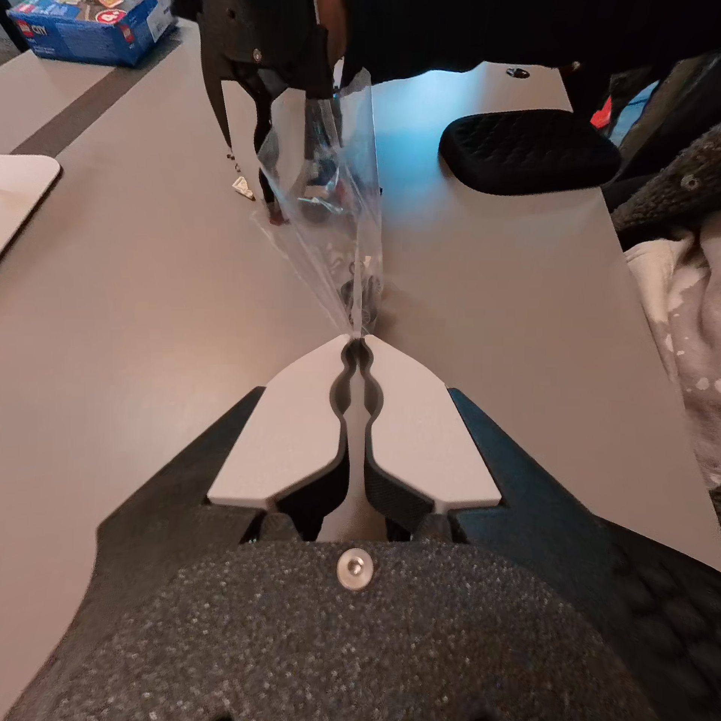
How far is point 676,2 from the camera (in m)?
0.242

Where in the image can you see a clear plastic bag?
(331,187)

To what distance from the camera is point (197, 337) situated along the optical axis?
0.710 feet

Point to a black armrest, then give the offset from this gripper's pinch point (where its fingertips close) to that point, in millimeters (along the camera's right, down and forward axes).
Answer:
(527, 152), offset (172, -205, 167)

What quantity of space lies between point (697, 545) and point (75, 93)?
2.366 ft

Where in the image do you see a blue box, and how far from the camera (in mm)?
(89, 31), 384 mm

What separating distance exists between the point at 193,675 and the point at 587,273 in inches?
12.97

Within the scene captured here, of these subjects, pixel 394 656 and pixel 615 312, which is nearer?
pixel 394 656

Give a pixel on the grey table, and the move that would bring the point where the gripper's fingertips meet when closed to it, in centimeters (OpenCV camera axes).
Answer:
[136, 312], offset (-16.5, -2.6, 8.1)

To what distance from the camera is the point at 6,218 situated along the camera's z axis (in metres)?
0.260

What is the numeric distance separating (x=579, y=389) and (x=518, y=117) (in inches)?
13.00

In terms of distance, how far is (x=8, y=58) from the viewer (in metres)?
1.950

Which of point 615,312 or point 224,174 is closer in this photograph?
point 615,312

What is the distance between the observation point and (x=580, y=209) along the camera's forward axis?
30.1 cm

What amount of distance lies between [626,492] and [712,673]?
2.91 inches

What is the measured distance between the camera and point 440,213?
11.48 inches

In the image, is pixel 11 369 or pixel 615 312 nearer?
pixel 11 369

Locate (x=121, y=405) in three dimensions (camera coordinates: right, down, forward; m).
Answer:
(-0.151, 0.028, 0.191)

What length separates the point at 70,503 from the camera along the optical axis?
0.164 metres

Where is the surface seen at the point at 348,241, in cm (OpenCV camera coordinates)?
(-0.9, -9.3, 23.7)

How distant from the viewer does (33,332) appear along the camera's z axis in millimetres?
213
